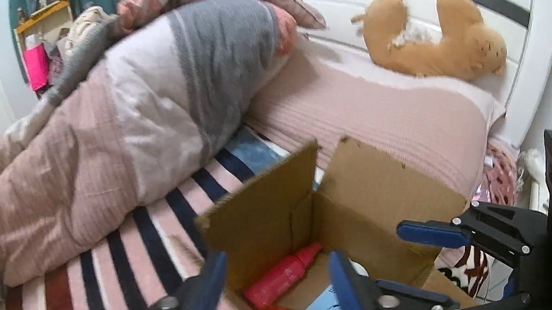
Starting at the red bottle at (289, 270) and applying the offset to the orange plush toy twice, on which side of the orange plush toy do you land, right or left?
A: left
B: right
B: right
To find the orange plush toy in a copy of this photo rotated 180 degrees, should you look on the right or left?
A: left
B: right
A: left
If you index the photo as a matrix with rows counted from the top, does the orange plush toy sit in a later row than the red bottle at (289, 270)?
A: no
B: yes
A: no
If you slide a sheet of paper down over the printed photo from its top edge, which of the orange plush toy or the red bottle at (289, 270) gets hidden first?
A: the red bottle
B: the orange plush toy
B: the orange plush toy
